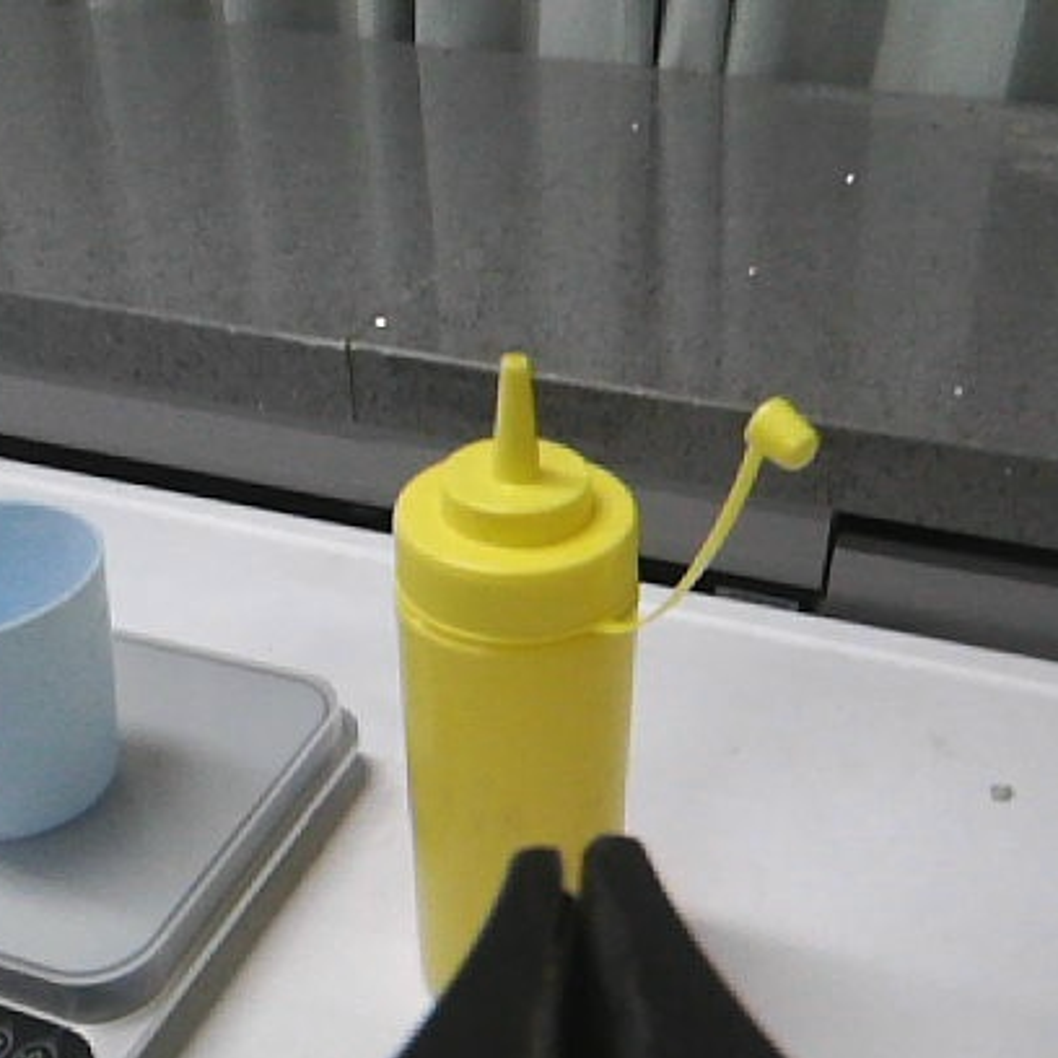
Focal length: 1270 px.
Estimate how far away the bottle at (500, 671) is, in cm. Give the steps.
Actual span ≈ 5.9 cm
Edge pixels: (403, 676), (631, 665)
Apparent span = √((631 − 403)² + (676 − 665)²) = 228 px
Distance from the camera = focal length × actual span ÷ apparent span = 1270 × 5.9 ÷ 228 = 32.9 cm
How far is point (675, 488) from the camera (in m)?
0.569
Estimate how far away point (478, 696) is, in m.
0.321
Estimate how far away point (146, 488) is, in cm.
65.4
